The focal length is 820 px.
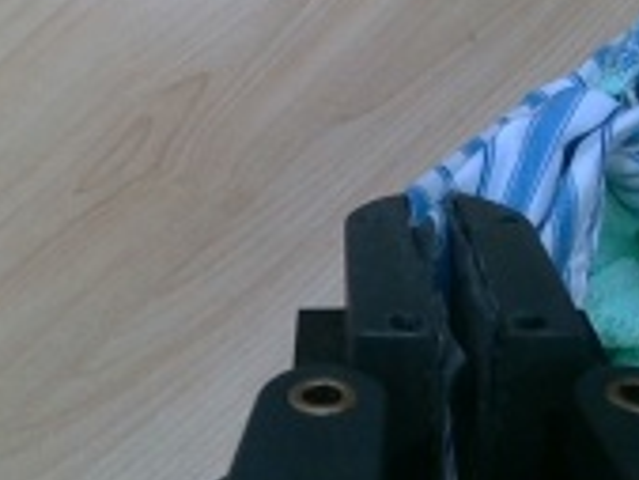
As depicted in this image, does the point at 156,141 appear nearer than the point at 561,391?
No

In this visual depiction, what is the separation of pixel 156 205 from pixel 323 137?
0.059 metres

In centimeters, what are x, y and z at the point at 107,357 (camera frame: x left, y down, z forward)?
(6.3, 3.5, 24.8)

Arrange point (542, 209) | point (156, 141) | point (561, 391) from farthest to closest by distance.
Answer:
point (156, 141) > point (542, 209) > point (561, 391)

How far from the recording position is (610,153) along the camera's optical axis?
106 mm

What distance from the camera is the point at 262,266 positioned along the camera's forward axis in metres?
0.257

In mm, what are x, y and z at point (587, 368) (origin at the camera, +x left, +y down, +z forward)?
(-25, 12, 75)

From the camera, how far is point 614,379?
7.2 cm

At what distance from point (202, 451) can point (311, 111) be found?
0.386ft

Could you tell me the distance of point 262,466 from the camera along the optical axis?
64mm

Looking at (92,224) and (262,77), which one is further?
(262,77)

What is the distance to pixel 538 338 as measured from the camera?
0.243 ft

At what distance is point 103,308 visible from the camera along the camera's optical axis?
0.255m

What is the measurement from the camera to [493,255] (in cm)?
8.7

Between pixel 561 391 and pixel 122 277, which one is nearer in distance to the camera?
pixel 561 391

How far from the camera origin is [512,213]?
0.095 meters

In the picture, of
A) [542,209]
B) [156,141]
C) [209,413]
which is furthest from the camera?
[156,141]

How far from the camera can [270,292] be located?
25.3 cm

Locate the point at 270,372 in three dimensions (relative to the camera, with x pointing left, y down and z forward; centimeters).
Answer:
(1.4, 3.9, 24.3)

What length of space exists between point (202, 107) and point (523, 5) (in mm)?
122

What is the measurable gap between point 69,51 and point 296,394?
0.839ft

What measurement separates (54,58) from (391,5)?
0.405ft

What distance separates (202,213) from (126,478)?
0.276 feet
